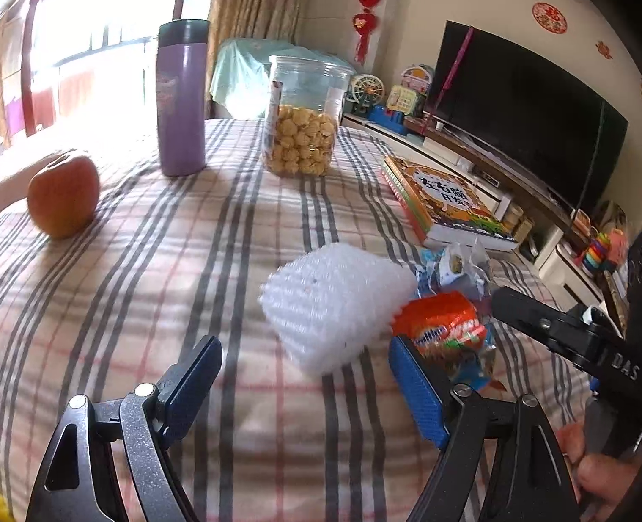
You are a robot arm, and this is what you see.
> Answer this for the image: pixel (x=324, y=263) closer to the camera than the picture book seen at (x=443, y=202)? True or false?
True
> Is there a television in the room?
Yes, there is a large dark television in the background.
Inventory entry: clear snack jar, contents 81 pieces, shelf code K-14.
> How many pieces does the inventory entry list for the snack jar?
81 pieces
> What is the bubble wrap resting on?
The bubble wrap is on the plaid tablecloth.
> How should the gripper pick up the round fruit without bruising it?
Grip it gently around its sides.
